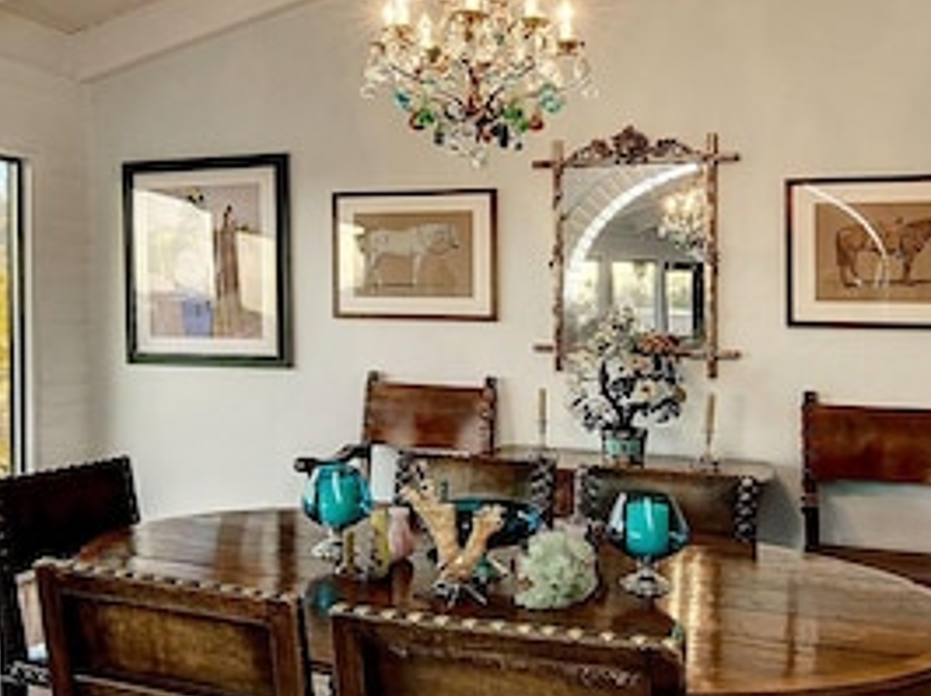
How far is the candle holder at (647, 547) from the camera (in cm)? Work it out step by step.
Edges: (646, 491), (646, 600)
True size ~ 21.9 cm
Size in the image = 600 - 491 = 109 px
Focal length ~ 1130 px
Distance from the camera = focal length * true size / size in the image = 1130 * 21.9 / 109 = 227.0 cm
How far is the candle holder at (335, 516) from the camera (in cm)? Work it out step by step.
Edges: (337, 458), (337, 567)
True size ~ 24.2 cm
Size in the image = 567 - 458 = 109 px
Distance from the camera = focal length * true size / size in the image = 1130 * 24.2 / 109 = 250.9 cm
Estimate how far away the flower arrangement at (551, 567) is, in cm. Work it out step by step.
Edges: (561, 523), (561, 609)
True size ~ 16.3 cm
Size in the image = 609 - 523 = 86 px
Distance from the camera = focal length * true size / size in the image = 1130 * 16.3 / 86 = 214.2 cm
